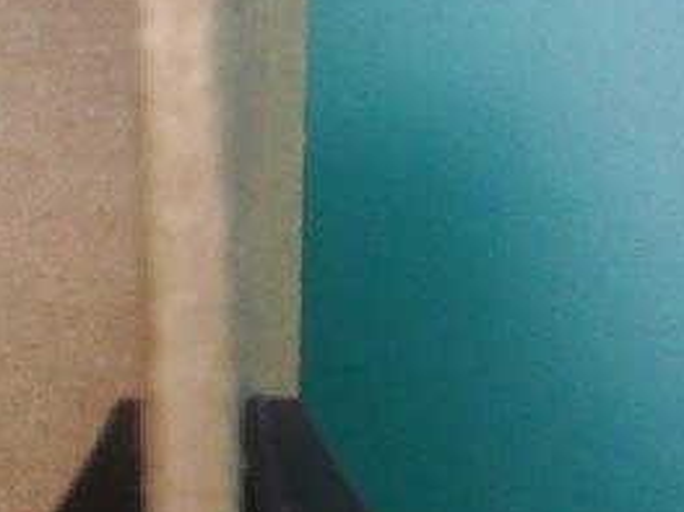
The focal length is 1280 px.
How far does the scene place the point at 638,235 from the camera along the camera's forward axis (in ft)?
0.875

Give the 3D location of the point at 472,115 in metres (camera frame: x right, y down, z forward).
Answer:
(0.028, -0.030, 0.278)

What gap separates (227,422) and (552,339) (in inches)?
7.52

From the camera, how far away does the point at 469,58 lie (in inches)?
11.00

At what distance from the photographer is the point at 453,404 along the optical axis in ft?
0.891

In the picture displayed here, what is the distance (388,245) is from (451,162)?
2.2cm

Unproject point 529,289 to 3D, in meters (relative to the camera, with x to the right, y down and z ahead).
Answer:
(0.038, 0.007, 0.271)

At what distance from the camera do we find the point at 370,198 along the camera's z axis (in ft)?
0.922

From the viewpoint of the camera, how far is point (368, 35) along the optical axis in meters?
0.286

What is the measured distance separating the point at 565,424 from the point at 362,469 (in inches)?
1.66

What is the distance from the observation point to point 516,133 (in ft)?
0.903

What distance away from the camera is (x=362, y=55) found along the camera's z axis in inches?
11.23

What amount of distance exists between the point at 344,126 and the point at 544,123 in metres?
0.043

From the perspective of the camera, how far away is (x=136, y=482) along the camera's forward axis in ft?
0.330

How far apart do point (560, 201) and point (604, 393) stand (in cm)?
3.9

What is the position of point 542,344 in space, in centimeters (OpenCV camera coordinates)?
(4.0, 1.8, 26.9)

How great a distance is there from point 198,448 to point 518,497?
19.1 centimetres

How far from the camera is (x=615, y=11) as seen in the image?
0.897 ft
